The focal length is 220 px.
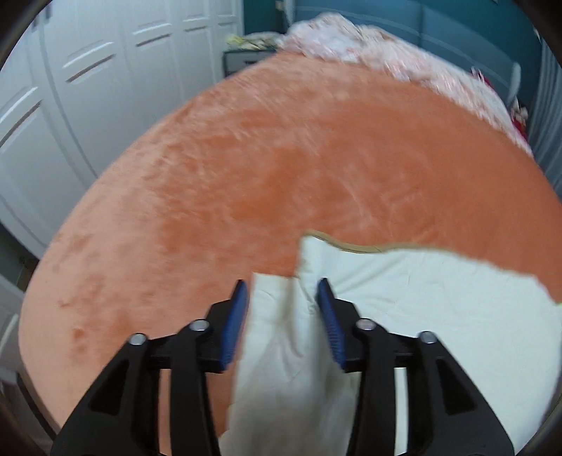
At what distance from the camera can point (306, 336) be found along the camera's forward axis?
0.449ft

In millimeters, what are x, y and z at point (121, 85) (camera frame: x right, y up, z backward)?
(-741, 661, -622)

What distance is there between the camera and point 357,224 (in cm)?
23.4

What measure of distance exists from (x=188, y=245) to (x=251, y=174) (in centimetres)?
12.3

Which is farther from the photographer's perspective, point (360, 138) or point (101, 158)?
point (101, 158)

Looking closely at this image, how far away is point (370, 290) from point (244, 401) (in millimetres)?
145

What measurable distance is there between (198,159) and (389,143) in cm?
33.3

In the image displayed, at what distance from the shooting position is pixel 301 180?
0.891 ft

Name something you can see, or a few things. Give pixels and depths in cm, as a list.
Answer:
- tan binding (355, 247): 21.5 cm
- cream quilted garment (403, 315): 16.2 cm

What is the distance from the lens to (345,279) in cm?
18.9

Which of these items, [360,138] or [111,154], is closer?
[360,138]

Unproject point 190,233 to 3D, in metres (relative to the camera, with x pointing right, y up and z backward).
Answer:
(-0.097, -0.006, -0.217)

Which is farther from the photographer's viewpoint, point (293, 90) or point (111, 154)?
point (111, 154)

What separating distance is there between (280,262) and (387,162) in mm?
243

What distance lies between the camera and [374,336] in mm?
67

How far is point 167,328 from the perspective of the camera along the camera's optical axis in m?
0.16

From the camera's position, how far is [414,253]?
19.9 cm

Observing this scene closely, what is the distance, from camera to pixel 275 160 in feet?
0.96
